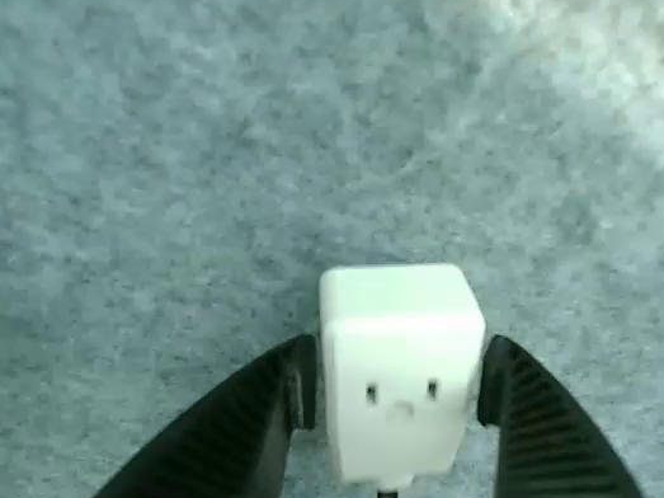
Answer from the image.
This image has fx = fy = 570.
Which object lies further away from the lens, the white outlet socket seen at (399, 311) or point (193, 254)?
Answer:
point (193, 254)
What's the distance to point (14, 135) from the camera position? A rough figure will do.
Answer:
12 cm
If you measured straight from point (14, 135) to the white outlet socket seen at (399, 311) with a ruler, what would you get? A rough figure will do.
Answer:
9 cm
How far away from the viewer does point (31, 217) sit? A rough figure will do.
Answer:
13 cm
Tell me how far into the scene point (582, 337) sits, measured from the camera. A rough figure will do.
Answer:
15 cm
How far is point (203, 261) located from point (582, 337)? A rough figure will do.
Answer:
10 cm
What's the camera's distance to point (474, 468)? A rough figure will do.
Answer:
18 cm
